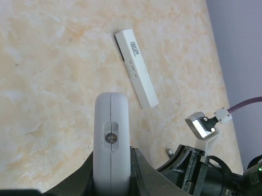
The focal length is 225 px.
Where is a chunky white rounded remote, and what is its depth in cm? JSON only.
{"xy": [111, 121], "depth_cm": 10.5}
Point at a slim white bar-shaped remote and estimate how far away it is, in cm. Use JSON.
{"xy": [136, 69], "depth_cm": 41.8}
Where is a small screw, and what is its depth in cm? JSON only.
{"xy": [111, 136], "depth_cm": 10.3}
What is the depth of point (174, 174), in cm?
33.8
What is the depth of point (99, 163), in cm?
10.1
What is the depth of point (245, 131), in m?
0.758
